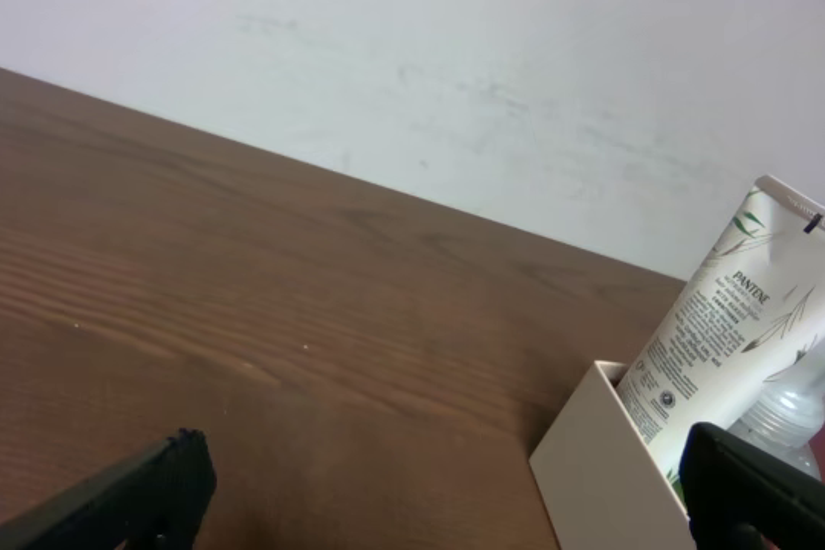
Still short of the tube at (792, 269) after the jaws advance 0.06 metres straight ahead? (yes/no)
Yes.
Estimate the left/right move needed to align the gripper with the tube. Measure in meters.
Right 0.149 metres.
